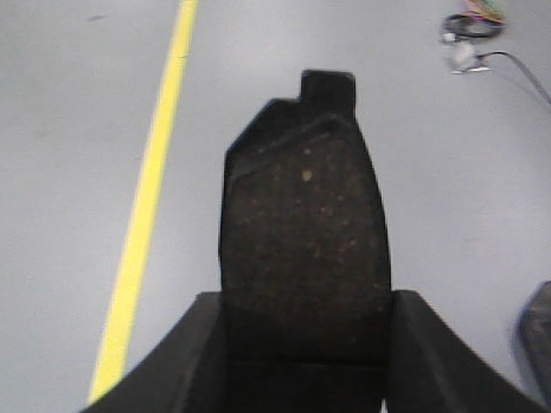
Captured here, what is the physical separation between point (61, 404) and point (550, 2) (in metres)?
2.029

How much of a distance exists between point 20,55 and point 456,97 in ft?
4.918

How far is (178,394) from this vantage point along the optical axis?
0.089 m

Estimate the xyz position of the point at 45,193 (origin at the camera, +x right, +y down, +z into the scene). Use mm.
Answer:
(-605, -35, 1594)

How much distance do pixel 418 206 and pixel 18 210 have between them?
102.5 cm

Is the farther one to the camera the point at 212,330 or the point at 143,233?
the point at 143,233

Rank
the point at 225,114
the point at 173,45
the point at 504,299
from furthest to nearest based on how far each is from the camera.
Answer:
the point at 173,45
the point at 225,114
the point at 504,299

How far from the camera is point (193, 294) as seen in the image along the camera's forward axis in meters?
1.323

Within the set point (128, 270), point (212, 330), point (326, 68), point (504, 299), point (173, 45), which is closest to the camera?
point (212, 330)

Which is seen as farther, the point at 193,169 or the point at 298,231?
the point at 193,169

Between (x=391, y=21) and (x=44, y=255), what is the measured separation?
1.403 metres

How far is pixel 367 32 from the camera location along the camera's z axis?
204.7 centimetres

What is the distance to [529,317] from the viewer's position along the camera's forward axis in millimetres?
1156

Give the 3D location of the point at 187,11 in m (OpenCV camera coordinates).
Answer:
(-0.333, -0.748, 2.248)

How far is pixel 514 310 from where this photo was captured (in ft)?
4.011

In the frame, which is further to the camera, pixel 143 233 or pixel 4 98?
pixel 4 98

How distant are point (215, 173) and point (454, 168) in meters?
0.641

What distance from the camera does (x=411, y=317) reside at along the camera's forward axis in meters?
0.110

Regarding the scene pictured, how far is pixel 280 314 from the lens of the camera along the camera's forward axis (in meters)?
0.120

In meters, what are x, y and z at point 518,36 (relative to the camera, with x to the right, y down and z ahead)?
(0.830, -0.584, 1.955)

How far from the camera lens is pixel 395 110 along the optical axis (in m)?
1.727

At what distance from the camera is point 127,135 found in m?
1.737

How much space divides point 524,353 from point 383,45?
1187mm
